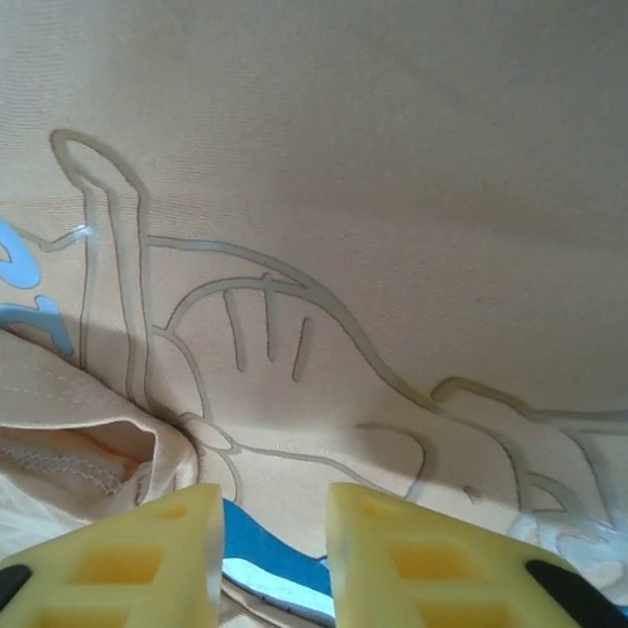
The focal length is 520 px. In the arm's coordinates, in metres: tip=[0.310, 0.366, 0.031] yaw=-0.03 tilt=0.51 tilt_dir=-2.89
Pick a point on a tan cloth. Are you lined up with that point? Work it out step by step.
Tan cloth: at (365, 241)
Spot straight below the gripper: (311, 445)
Offset right in the picture ≈ 0.008 m
Offset up in the picture ≈ 0.048 m
Picture right, in the arm's axes = (cos(yaw), sin(yaw)) = (cos(-0.03), sin(-0.03)) = (1.000, -0.030)
Picture up, in the arm's axes = (-sin(yaw), cos(yaw)) = (0.030, 1.000)
Move = offset right × picture right + offset up × picture up = 0.008 × (1.000, -0.030) + 0.048 × (0.030, 1.000) = (0.009, 0.048) m
New position = tip + move = (0.310, 0.366) + (0.009, 0.048) = (0.319, 0.414) m
Distance to move = √(0.009² + 0.048²) = 0.049 m
Lined up (within 0.02 m)? 0.049 ≥ 0.02, so no
